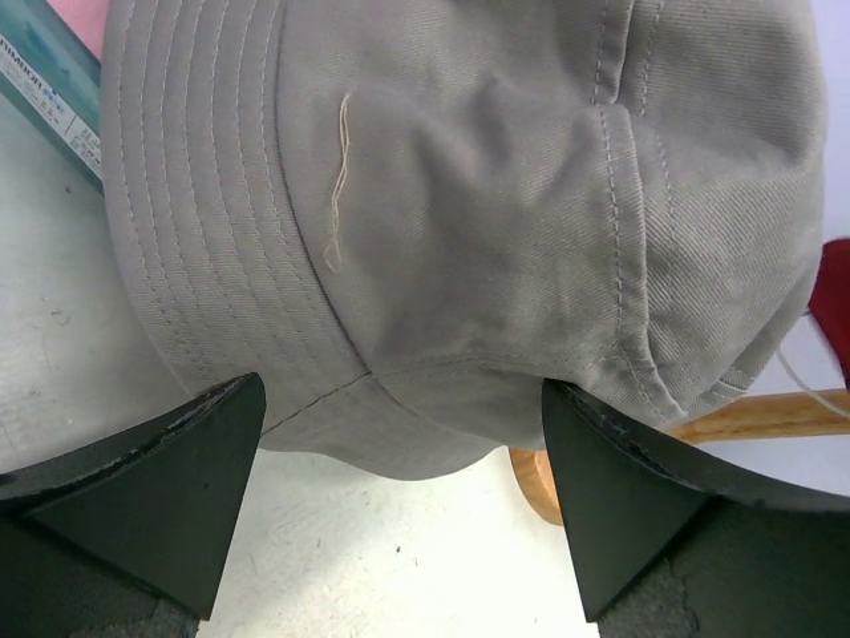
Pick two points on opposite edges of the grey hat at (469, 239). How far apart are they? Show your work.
Physical size ≈ 17.3 cm
Opposite edges: (113, 239), (821, 239)
Apparent size = 821 − 113 = 708 px
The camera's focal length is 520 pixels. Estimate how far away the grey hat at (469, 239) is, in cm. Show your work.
Distance from the camera = focal length × physical size / apparent size = 520 × 17.3 / 708 = 12.7 cm
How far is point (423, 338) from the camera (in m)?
0.136
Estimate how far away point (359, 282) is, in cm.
13.4
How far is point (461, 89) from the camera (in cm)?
12.3
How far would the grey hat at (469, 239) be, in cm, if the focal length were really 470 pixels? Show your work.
Distance from the camera = focal length × physical size / apparent size = 470 × 17.3 / 708 = 11.5 cm
